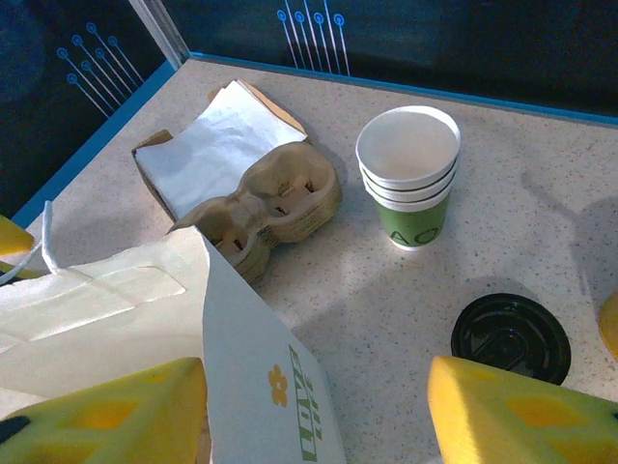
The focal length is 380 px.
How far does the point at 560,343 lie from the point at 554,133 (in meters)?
0.28

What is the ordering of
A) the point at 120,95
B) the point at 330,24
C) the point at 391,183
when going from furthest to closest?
the point at 120,95, the point at 330,24, the point at 391,183

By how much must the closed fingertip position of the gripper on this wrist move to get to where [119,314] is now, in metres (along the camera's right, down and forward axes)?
(-0.118, 0.014, 0.137)

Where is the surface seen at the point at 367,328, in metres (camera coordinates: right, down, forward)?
(0.060, 0.097, 0.399)

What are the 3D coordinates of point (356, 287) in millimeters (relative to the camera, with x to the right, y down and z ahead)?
(52, 58, 425)

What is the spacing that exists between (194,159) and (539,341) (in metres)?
0.48

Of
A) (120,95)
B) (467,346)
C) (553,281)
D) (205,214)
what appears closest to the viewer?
(467,346)

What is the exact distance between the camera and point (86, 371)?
273mm

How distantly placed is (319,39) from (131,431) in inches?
25.83

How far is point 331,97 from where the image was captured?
60.7cm

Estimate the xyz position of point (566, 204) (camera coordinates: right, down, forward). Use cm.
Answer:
(28.0, -3.4, 41.0)

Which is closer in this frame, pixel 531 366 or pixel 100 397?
pixel 100 397

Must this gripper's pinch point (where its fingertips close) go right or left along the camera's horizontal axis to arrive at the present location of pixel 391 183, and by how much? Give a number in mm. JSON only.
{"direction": "right", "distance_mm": 66}

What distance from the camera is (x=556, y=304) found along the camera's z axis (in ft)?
1.18

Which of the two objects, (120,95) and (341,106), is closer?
(341,106)

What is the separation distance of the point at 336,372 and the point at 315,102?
42.0 centimetres

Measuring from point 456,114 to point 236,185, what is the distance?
0.32 m

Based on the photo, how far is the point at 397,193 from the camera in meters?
0.33

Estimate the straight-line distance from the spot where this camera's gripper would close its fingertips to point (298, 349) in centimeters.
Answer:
20.9

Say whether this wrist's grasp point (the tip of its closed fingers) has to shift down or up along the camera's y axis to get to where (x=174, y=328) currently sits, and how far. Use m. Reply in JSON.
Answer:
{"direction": "down", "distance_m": 0.030}

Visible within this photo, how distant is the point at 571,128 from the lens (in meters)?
0.46

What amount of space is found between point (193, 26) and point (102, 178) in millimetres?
360

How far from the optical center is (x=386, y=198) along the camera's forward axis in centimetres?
34.2

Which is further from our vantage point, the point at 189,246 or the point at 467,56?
the point at 467,56

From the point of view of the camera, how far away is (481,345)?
0.34 meters

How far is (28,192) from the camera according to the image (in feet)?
2.30

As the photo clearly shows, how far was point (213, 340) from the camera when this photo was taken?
6.15 inches
